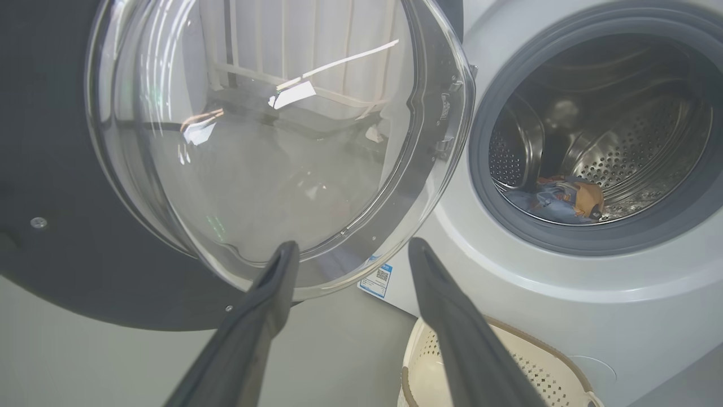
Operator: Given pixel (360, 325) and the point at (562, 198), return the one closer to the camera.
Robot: The point at (562, 198).
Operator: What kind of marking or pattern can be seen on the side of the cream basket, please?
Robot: Rows of small holes
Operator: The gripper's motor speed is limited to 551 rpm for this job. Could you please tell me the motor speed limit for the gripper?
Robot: The gripper's motor speed limit is 551 rpm.
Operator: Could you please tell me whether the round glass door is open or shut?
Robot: Open
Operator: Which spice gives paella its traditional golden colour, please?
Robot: Saffron
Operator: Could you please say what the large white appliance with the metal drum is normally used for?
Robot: It is normally used for washing laundry.
